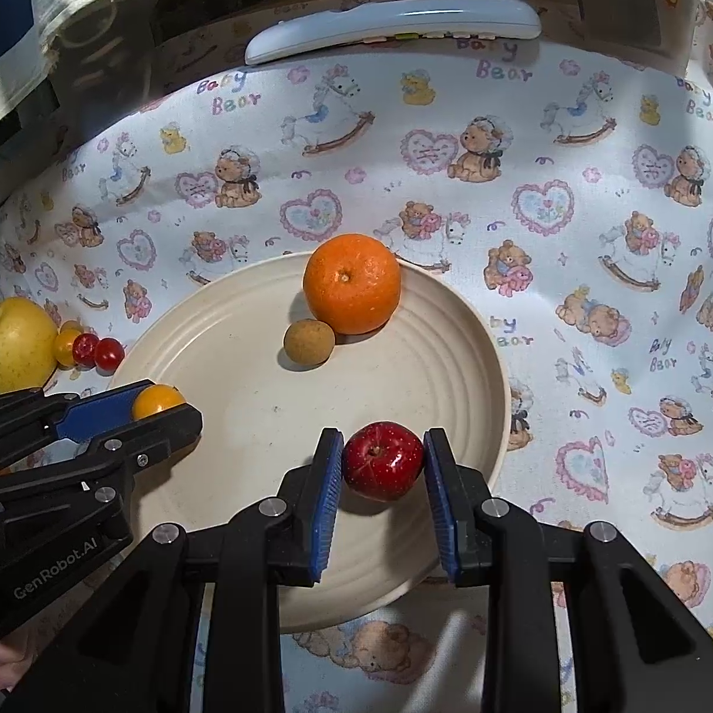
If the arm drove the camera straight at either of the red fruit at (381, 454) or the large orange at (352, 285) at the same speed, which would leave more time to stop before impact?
the large orange
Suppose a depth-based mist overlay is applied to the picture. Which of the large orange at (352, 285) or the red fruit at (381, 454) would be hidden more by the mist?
the large orange
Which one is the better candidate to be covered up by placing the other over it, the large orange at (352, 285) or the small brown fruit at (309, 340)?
the small brown fruit
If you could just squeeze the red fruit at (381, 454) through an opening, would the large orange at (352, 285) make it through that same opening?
no
